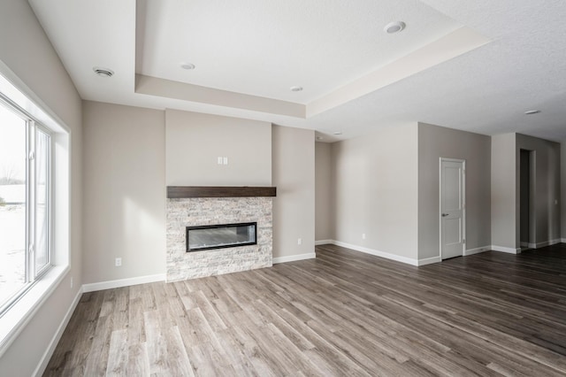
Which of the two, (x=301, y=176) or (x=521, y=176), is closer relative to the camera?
(x=301, y=176)

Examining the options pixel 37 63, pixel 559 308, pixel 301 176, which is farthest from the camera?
pixel 301 176

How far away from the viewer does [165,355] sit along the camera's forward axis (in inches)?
95.7

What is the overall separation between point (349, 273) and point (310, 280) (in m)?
0.78

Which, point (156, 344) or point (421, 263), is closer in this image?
point (156, 344)

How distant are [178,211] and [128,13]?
290cm

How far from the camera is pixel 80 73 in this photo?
124 inches

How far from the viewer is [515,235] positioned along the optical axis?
622 centimetres

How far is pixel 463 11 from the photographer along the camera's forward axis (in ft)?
6.69

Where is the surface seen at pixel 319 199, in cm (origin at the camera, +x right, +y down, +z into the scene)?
(95, 29, 735)

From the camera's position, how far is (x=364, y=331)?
2826mm

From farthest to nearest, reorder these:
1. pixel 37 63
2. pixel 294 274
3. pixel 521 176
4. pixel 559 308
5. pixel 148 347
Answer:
pixel 521 176 → pixel 294 274 → pixel 559 308 → pixel 148 347 → pixel 37 63

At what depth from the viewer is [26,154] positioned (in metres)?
2.33

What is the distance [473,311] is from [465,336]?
0.71m

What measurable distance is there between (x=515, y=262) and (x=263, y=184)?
5.12 m

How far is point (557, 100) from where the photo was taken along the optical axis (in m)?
3.96

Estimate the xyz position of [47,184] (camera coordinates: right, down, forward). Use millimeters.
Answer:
(-2432, -41, 2920)

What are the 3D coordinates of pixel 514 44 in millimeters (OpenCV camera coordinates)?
(2018, -1254, 2469)

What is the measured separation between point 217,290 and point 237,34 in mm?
3217

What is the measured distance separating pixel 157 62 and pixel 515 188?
290 inches

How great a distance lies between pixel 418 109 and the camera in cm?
442

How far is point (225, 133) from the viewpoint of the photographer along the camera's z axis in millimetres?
4871
